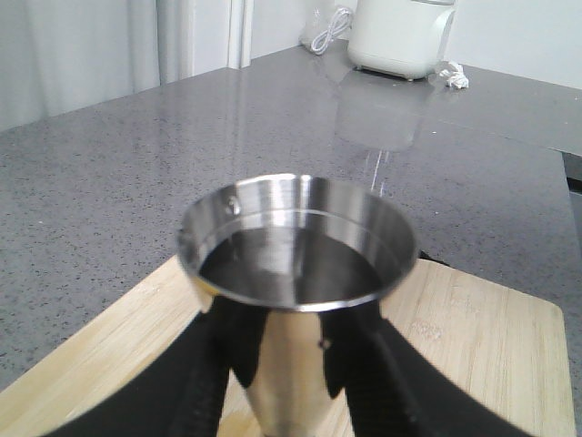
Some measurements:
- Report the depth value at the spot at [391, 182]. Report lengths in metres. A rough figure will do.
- roughly 0.55m
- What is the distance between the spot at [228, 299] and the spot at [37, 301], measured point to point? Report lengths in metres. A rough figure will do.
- roughly 0.29m
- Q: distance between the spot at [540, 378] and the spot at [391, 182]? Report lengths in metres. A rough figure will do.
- roughly 0.30m
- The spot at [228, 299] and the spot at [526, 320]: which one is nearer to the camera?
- the spot at [228, 299]
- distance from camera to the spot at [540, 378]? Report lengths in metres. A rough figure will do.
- roughly 0.28m
